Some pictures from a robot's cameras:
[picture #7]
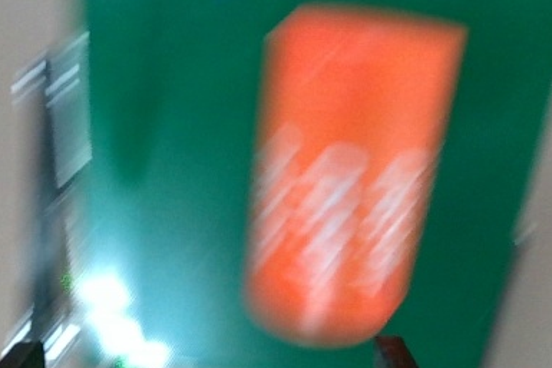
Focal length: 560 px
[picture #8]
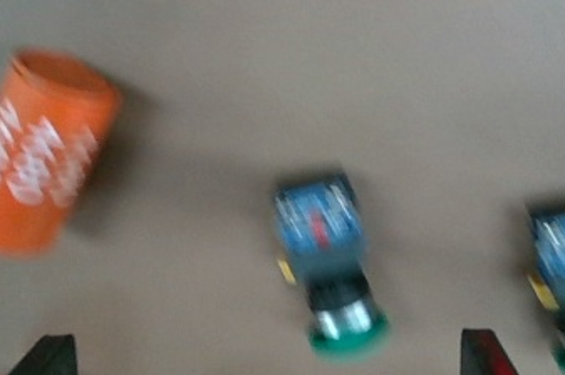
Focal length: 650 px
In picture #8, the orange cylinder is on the left.
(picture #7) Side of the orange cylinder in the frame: right.
